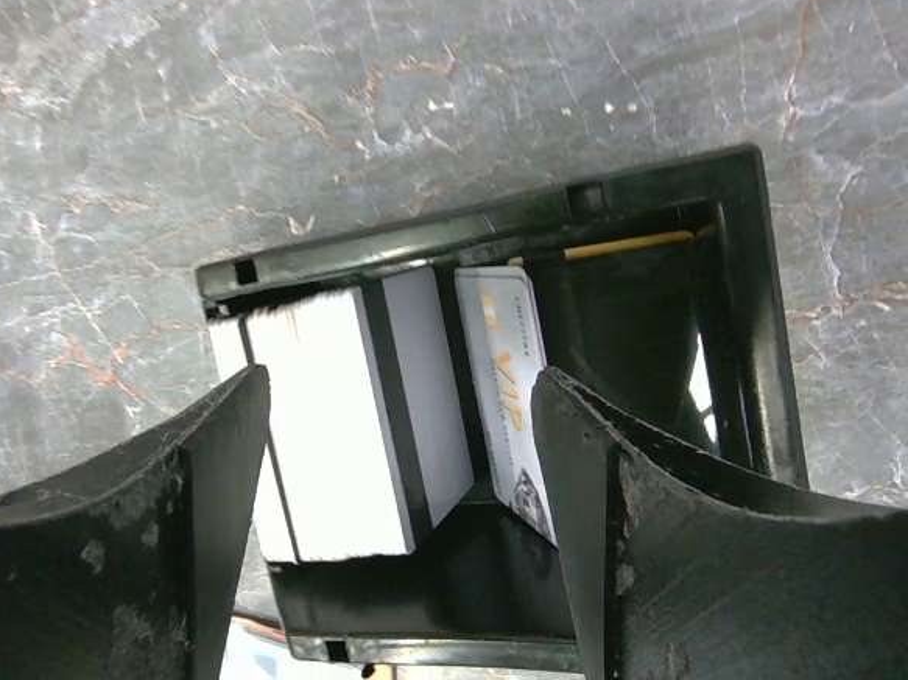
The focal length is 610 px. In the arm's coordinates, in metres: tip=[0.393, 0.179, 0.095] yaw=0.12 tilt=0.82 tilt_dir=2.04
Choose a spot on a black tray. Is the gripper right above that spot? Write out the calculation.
Black tray: at (745, 307)
Spot straight below the gripper: (465, 336)
Error right in the image ≈ 0.075 m
Error up in the image ≈ 0.020 m
Image right, in the arm's axes = (cos(yaw), sin(yaw)) = (cos(0.12), sin(0.12)) = (0.993, 0.120)
Image up, in the arm's axes = (-sin(yaw), cos(yaw)) = (-0.120, 0.993)
Move = error right × image right + error up × image up = 0.075 × (0.993, 0.120) + 0.020 × (-0.120, 0.993) = (0.072, 0.029) m
Target = tip + move = (0.393, 0.179) + (0.072, 0.029) = (0.465, 0.208) m
Length of the move = √(0.072² + 0.029²) = 0.078 m
Lined up (within 0.02 m)? 0.078 ≥ 0.02, so no
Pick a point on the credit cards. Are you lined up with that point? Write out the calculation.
Credit cards: at (323, 431)
Spot straight below the gripper: (465, 336)
Error right in the image ≈ -0.034 m
Error up in the image ≈ -0.025 m
Image right, in the arm's axes = (cos(yaw), sin(yaw)) = (cos(0.12), sin(0.12)) = (0.993, 0.120)
Image up, in the arm's axes = (-sin(yaw), cos(yaw)) = (-0.120, 0.993)
Move = error right × image right + error up × image up = -0.034 × (0.993, 0.120) + (-0.025) × (-0.120, 0.993) = (-0.031, -0.029) m
Target = tip + move = (0.393, 0.179) + (-0.031, -0.029) = (0.362, 0.150) m
Length of the move = √((-0.031)² + (-0.029)²) = 0.042 m
Lined up (within 0.02 m)? 0.042 ≥ 0.02, so no
